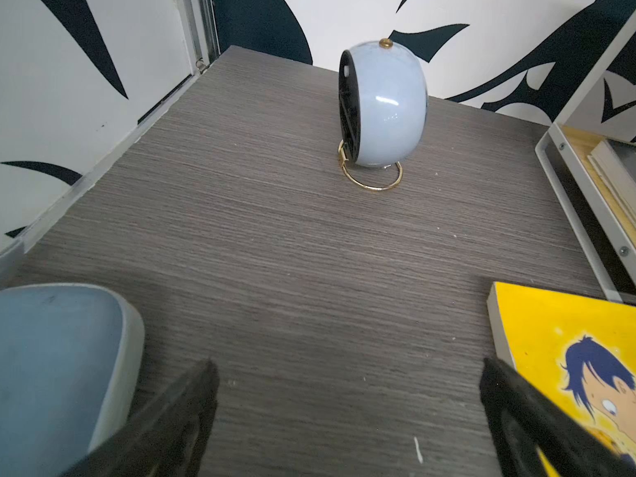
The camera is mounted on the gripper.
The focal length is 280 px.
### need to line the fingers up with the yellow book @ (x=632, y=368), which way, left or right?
I'm going with right.

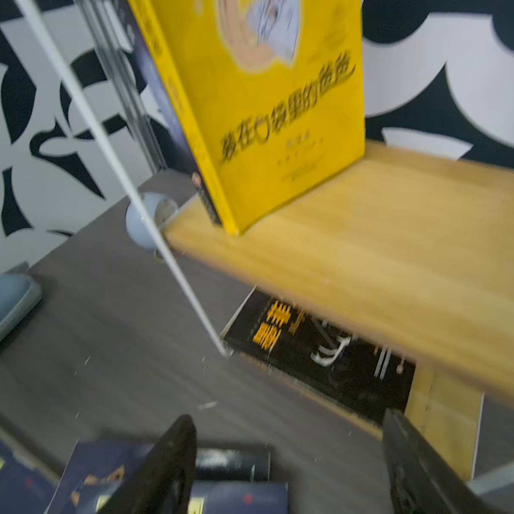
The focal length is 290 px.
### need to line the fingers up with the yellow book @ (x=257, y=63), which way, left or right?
I'm going with left.

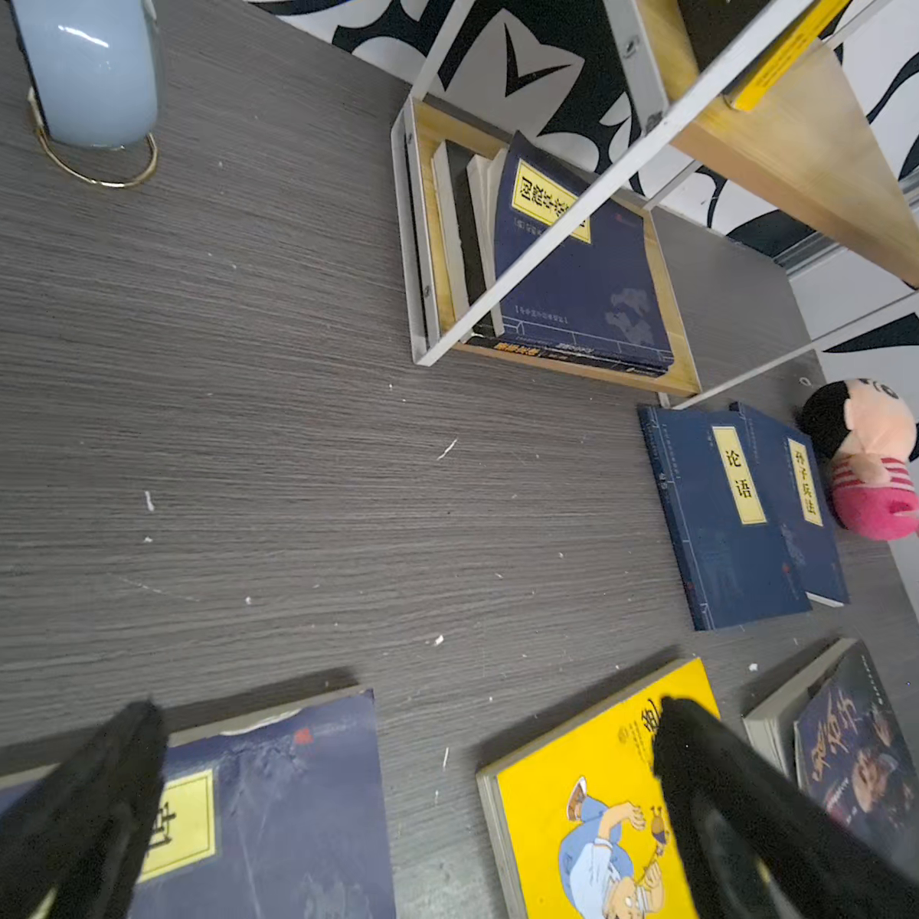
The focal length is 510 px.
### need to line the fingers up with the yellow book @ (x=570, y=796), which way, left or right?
I'm going with right.

